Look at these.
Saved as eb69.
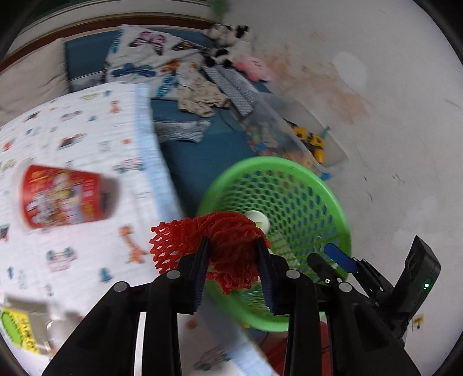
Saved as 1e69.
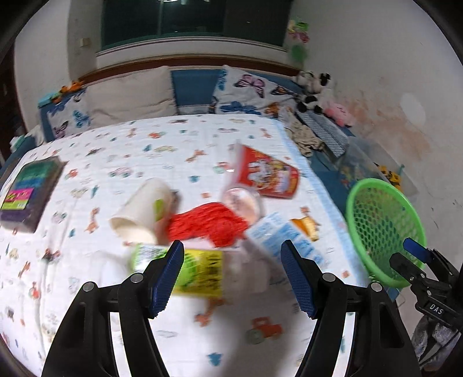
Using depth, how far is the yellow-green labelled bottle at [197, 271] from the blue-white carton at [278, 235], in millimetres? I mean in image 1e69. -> 107 mm
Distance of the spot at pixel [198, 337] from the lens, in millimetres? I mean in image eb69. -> 157 mm
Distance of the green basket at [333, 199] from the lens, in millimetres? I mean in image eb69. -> 293 mm
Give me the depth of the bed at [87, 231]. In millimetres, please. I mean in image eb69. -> 165 mm
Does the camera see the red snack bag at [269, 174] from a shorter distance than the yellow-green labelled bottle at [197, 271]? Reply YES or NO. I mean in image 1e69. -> NO
